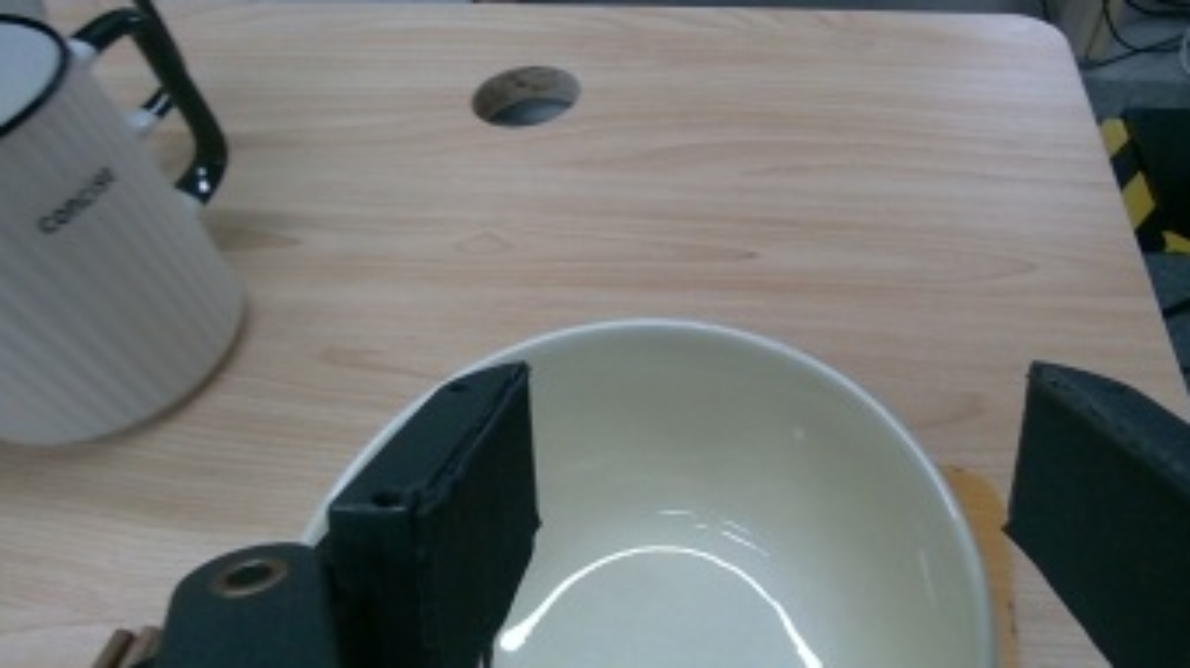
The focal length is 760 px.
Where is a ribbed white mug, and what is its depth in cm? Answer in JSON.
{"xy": [75, 274], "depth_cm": 19.9}
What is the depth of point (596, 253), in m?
0.281
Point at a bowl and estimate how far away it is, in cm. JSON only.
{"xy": [705, 536], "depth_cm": 19.1}
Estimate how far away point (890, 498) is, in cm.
15.1
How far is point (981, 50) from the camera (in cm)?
35.6
